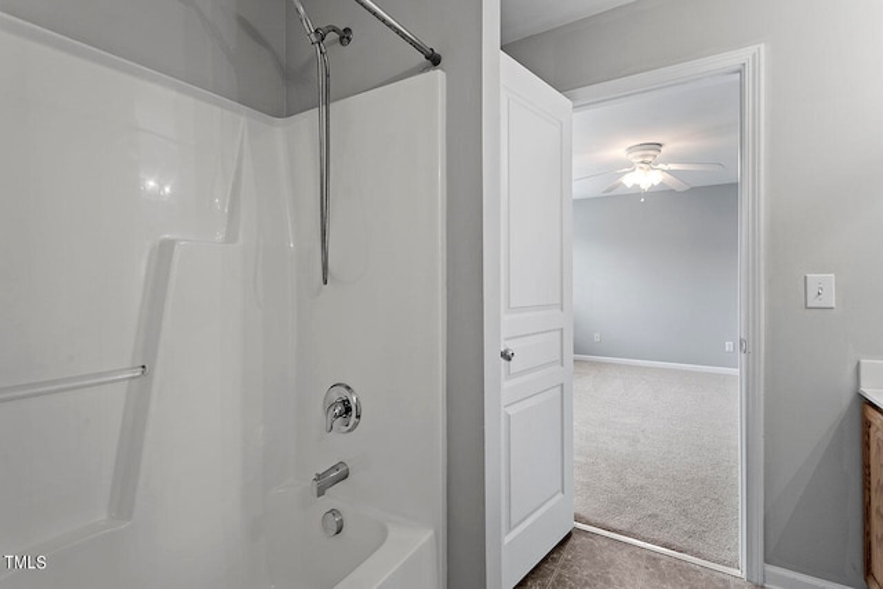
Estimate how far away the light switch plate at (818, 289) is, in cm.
170.2
